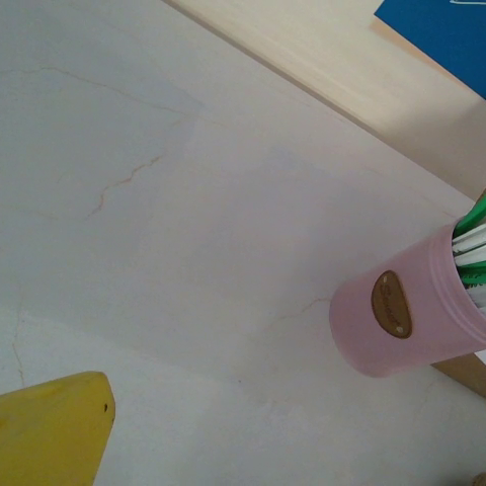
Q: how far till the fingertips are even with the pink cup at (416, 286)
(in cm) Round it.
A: 20 cm.
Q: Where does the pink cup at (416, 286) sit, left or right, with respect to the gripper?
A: Right!
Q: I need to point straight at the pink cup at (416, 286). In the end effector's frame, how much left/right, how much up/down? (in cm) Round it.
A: To line the gripper up with the pink cup at (416, 286) in its own frame, it should move 9 cm to the right and 9 cm down.
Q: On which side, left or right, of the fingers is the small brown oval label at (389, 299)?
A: It's right for the small brown oval label at (389, 299).
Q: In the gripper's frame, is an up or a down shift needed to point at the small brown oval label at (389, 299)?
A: In the gripper's own frame, pointing straight at the small brown oval label at (389, 299) requires the gripper to move down.
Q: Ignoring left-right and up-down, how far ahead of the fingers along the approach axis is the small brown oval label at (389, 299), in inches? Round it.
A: 8 in ahead.
